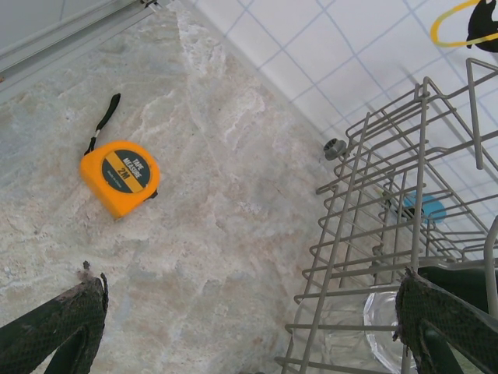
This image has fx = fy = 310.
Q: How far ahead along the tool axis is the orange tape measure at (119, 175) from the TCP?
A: Approx. 0.164 meters
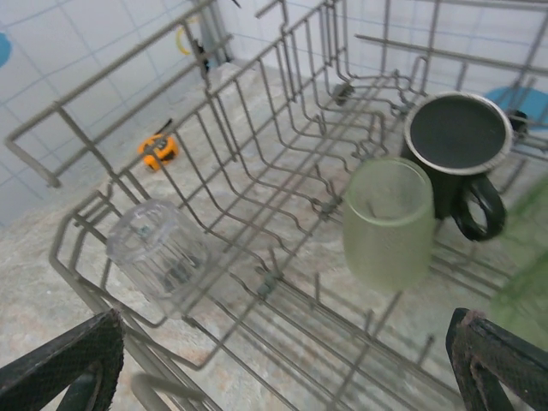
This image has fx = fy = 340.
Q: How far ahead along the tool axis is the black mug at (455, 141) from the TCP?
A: Approx. 0.196 meters
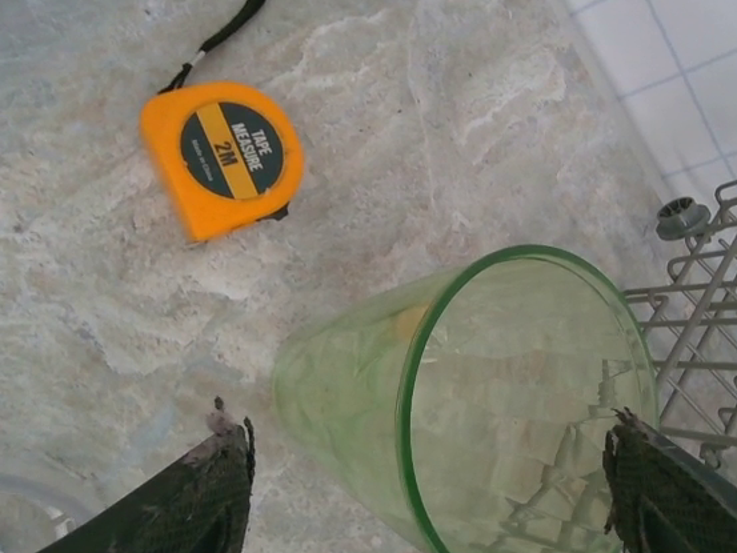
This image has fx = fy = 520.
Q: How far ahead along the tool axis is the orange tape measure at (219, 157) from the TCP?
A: Approx. 0.136 meters
